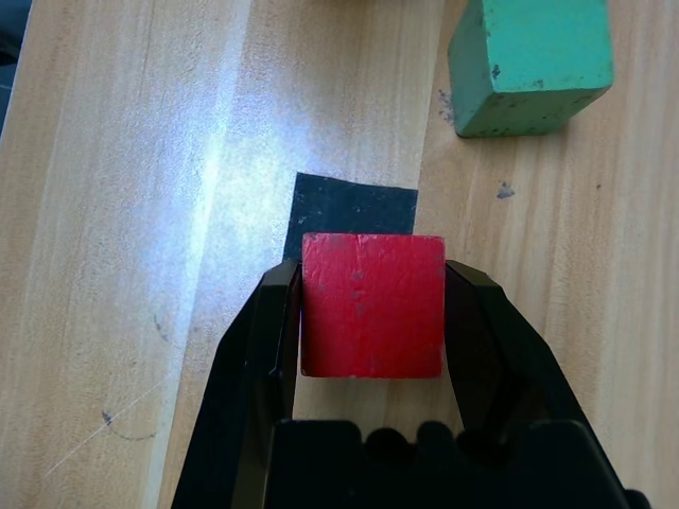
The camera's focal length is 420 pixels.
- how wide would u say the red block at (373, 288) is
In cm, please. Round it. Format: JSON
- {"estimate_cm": 4}
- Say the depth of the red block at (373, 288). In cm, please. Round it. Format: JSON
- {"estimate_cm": 12}
